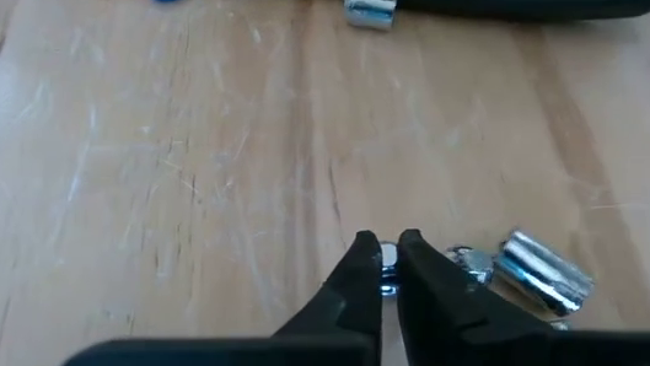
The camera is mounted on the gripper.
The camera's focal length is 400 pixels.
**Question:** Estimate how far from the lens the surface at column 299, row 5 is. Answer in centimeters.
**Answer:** 18.3 centimeters

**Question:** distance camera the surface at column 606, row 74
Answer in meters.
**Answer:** 0.163 meters

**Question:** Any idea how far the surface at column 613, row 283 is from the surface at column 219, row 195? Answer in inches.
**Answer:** 5.3 inches

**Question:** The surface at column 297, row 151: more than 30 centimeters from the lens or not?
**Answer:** no

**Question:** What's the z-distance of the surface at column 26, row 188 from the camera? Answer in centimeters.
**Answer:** 14.4 centimeters

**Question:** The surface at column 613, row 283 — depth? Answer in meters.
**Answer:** 0.125 meters

